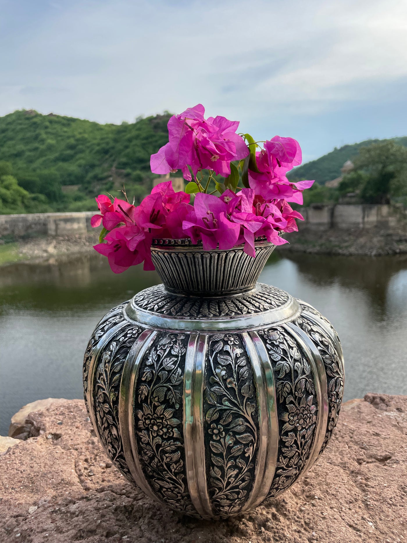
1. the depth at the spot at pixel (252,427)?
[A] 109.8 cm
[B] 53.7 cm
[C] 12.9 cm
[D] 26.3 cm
B
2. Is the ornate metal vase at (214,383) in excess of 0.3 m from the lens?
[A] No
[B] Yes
B
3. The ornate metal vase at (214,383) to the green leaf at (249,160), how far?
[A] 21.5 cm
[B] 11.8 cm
A
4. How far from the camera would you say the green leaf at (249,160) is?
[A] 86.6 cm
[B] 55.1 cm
B
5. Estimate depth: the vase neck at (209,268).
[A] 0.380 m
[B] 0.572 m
B
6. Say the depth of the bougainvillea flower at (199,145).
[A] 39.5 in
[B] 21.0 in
B
